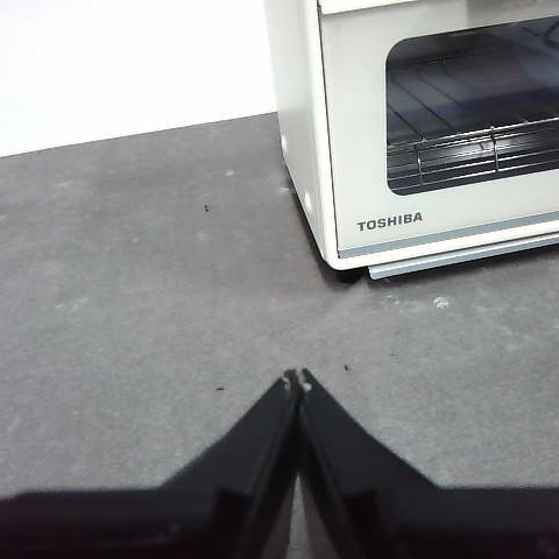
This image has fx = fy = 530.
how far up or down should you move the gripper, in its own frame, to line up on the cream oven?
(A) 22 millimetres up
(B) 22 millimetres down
A
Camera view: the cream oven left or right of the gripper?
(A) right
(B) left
A
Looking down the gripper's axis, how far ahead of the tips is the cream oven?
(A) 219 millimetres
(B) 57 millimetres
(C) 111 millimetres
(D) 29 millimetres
A
